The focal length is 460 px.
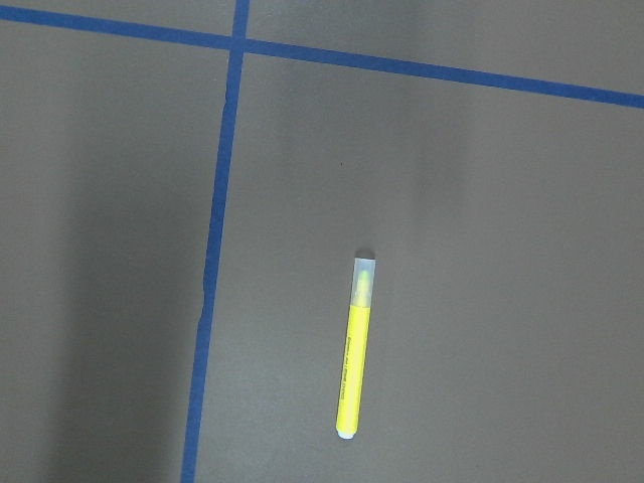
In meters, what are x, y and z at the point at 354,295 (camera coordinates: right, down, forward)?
(0.024, 0.042, 0.351)

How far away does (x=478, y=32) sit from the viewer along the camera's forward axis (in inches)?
13.92

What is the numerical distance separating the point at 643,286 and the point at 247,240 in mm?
314

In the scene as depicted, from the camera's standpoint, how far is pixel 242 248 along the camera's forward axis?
347 mm

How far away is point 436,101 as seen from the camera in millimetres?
353

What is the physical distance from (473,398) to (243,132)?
27.0 centimetres

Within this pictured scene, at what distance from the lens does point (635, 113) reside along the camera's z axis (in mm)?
363

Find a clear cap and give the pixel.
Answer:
(363, 284)

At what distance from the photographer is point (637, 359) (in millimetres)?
368

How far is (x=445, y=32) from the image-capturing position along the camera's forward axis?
1.155 feet

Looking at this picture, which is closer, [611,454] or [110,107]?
[110,107]

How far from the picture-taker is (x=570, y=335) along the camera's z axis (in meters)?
0.364

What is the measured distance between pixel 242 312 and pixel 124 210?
0.375ft

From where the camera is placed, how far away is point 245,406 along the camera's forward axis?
350 millimetres

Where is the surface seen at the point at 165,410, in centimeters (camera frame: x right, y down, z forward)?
(-11.7, 12.7, 34.6)

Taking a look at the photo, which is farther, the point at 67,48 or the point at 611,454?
the point at 611,454

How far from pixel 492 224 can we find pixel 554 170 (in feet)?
0.213
